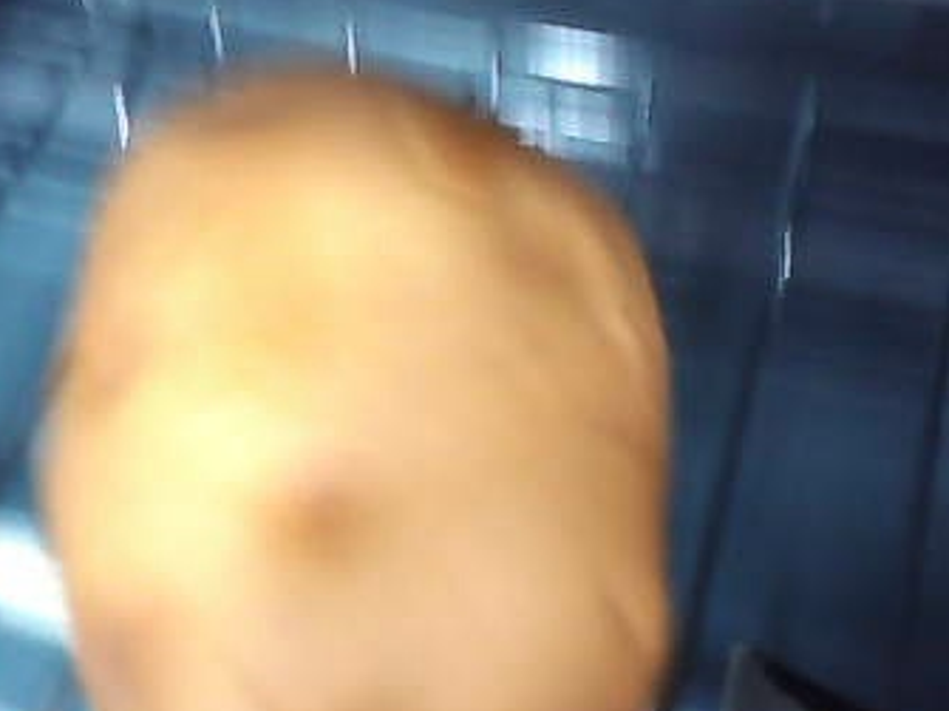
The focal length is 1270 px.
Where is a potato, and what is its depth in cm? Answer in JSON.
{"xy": [355, 457], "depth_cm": 10.9}
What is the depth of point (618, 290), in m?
0.125
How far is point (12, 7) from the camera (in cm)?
26.5
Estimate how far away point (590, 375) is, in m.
0.117
